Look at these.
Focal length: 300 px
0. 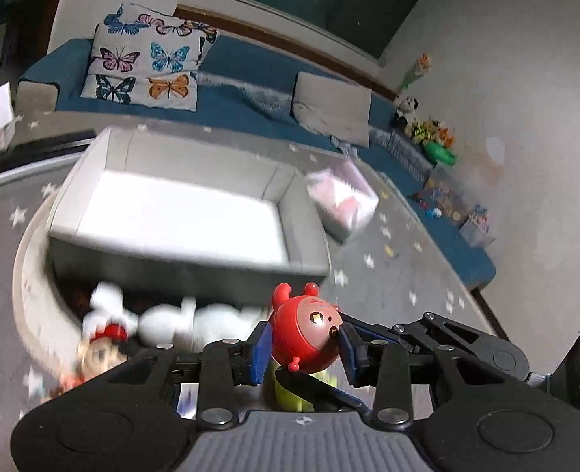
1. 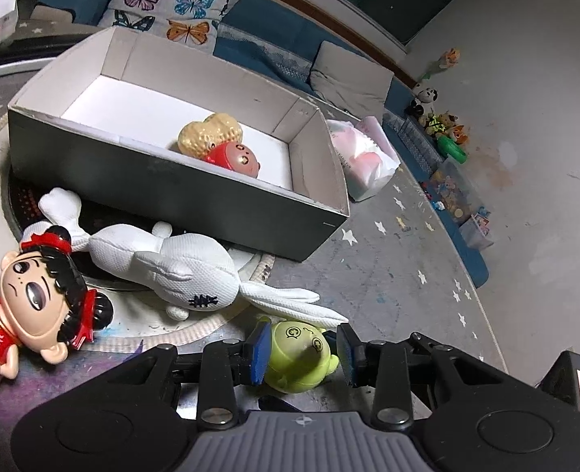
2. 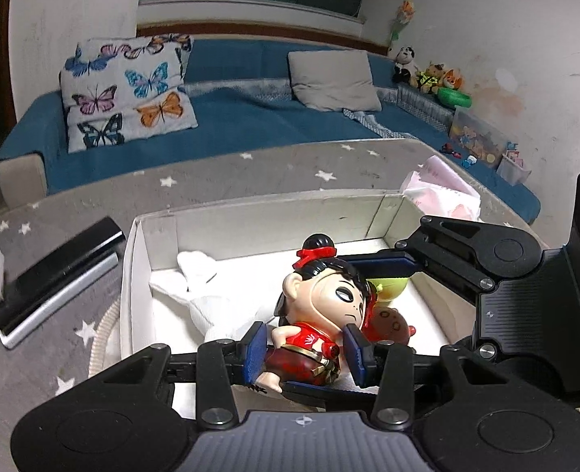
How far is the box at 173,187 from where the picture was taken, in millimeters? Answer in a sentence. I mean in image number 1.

The depth is 197 millimetres.

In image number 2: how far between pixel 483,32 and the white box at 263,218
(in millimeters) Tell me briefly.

Just about 2372 millimetres.

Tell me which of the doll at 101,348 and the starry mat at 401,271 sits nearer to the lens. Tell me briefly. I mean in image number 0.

Going with the doll.

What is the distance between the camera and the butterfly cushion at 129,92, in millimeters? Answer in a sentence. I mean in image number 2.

Its depth is about 1116 millimetres.

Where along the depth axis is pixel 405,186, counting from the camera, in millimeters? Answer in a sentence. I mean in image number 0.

It's roughly 1900 millimetres from the lens.

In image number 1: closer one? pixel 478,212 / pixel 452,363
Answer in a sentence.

Pixel 452,363 is nearer the lens.

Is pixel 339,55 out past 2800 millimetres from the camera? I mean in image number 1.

Nope.

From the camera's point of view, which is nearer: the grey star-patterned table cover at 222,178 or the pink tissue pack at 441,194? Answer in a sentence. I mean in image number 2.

Pretty sure it's the pink tissue pack.

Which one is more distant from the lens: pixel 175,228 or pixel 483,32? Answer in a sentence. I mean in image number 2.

I'd go with pixel 483,32.

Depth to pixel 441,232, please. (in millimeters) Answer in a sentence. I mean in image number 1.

Its depth is about 585 millimetres.

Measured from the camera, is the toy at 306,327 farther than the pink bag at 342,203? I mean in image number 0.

Nope.

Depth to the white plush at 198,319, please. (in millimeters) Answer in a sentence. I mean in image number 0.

That's 243 millimetres.

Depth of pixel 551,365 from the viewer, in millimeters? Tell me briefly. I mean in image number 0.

Somewhere near 1296 millimetres.

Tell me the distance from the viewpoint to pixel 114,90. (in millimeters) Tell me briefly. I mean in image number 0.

Depth: 1138 millimetres.

